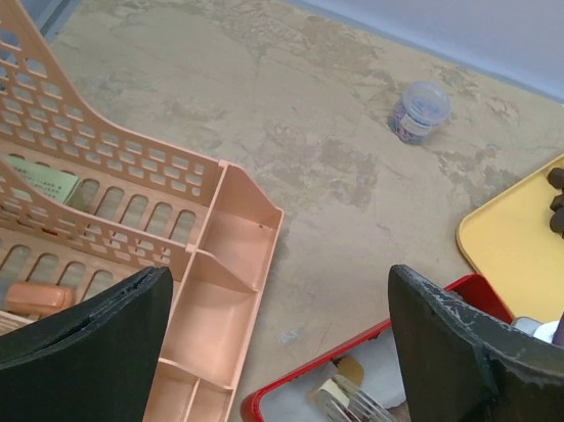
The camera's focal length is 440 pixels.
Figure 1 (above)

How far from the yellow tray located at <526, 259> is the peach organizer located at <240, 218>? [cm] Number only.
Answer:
33.9
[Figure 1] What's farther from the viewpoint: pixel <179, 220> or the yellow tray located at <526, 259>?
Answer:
yellow tray located at <526, 259>
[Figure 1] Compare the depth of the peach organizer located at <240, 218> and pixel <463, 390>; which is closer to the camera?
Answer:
pixel <463, 390>
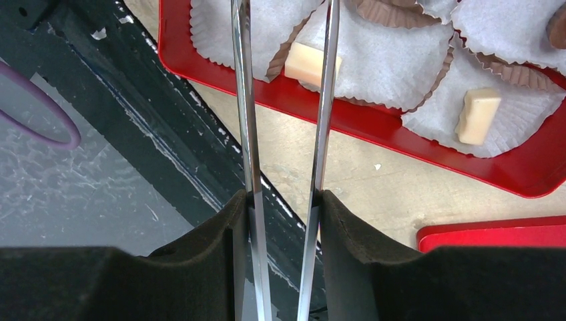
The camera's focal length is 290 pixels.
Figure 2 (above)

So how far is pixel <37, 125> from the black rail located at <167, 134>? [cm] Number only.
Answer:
13.8
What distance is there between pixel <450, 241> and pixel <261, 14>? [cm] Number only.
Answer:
26.2
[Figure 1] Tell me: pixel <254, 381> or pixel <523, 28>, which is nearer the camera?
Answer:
pixel <254, 381>
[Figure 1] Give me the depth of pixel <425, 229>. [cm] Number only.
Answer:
49.2
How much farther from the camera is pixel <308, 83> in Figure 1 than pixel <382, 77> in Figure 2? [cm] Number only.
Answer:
34.6
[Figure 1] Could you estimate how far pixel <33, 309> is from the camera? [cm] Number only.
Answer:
34.9
